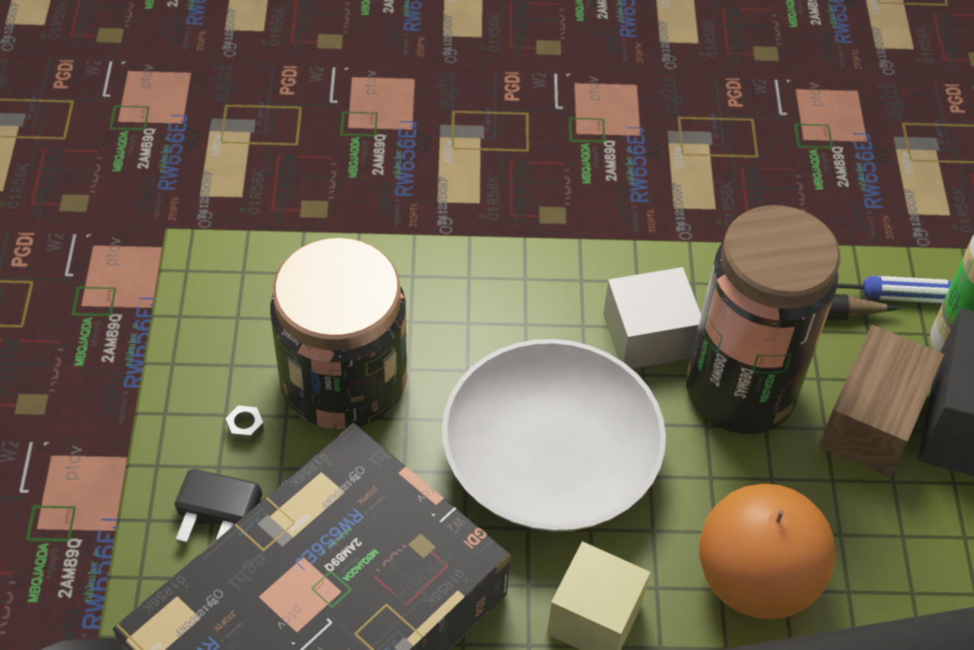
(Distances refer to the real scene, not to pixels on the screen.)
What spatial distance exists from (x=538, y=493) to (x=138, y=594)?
23.4 centimetres

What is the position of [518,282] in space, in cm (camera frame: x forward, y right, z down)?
(100.3, 2.0, -2.7)

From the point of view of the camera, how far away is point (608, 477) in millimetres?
914

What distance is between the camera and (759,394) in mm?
899

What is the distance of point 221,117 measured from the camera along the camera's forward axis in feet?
6.81

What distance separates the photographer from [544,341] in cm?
93.8

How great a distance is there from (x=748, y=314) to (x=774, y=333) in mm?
19

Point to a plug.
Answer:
(214, 501)

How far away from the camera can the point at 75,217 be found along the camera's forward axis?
1.97 metres

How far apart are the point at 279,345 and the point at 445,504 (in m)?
0.14

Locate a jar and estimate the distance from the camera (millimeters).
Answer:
(339,332), 857 millimeters

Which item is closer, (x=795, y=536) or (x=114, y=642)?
(x=114, y=642)

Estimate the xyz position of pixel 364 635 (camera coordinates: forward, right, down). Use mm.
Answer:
(802, -64, 160)

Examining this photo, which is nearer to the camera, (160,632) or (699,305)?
(160,632)

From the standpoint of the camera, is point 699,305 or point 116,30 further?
point 116,30

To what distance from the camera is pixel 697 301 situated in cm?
99.9

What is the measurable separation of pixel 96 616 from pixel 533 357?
0.88 m

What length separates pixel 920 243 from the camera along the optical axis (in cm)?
198.6

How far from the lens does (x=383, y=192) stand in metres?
2.01
